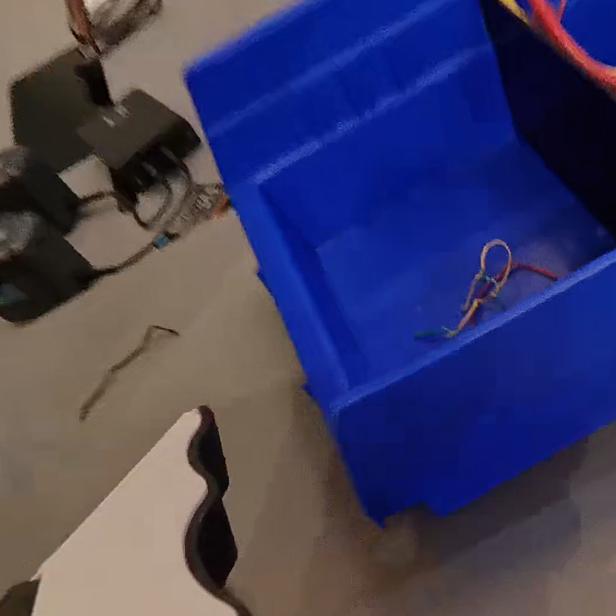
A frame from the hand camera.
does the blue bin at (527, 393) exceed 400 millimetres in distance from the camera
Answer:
Nope
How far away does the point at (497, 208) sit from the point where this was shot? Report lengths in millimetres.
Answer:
339
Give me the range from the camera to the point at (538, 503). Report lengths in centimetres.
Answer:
22.5
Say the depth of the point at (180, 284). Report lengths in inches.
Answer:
16.6
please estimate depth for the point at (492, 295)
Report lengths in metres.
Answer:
0.300
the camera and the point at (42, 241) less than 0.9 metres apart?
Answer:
Yep
